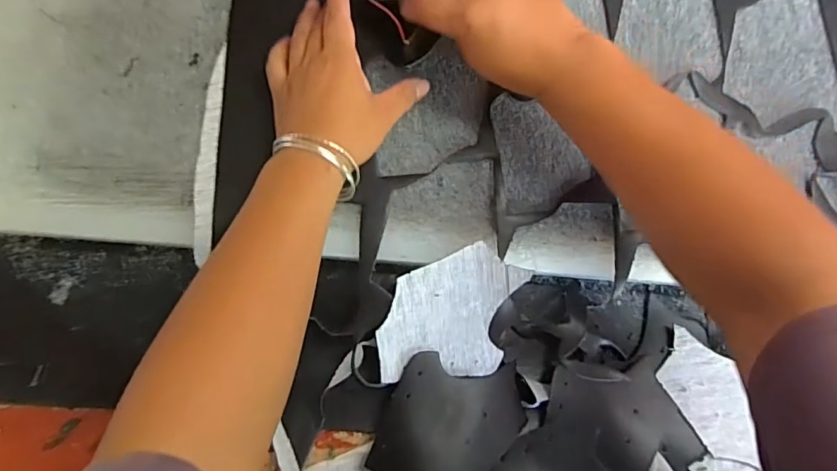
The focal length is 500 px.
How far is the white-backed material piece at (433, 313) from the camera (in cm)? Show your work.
Edge pixels: (478, 241), (478, 376)
Actual size ~ 10.9 cm
Size in the image = 376 - 241 = 135 px
Depth = focal length * actual size / size in the image = 500 * 10.9 / 135 = 40.4 cm
